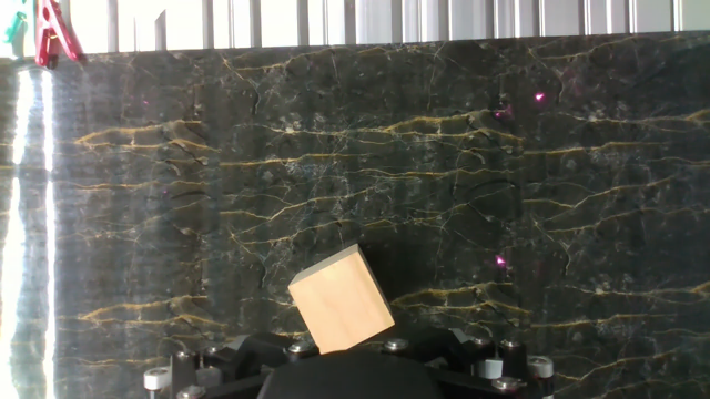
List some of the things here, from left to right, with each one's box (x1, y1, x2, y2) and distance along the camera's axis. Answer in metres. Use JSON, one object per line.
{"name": "red clothespin", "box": [36, 0, 82, 69], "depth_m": 0.420}
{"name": "wooden block", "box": [288, 245, 394, 354], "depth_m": 0.370}

